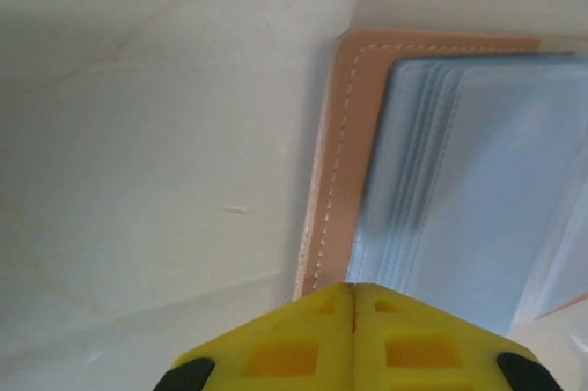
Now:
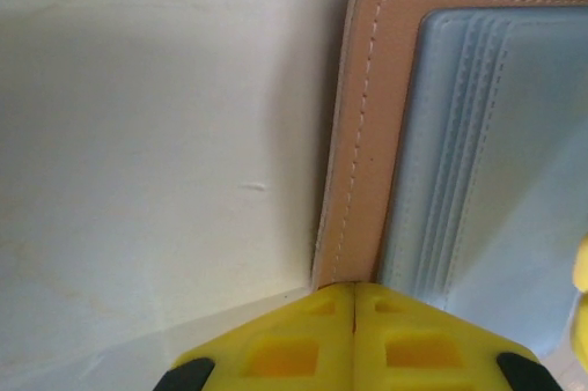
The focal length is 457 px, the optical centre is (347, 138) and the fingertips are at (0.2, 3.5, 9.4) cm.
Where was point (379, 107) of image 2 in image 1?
[354, 137]
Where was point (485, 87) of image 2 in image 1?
[439, 124]
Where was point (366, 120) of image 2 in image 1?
[343, 148]
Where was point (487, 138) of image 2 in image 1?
[443, 164]
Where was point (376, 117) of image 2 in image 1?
[351, 145]
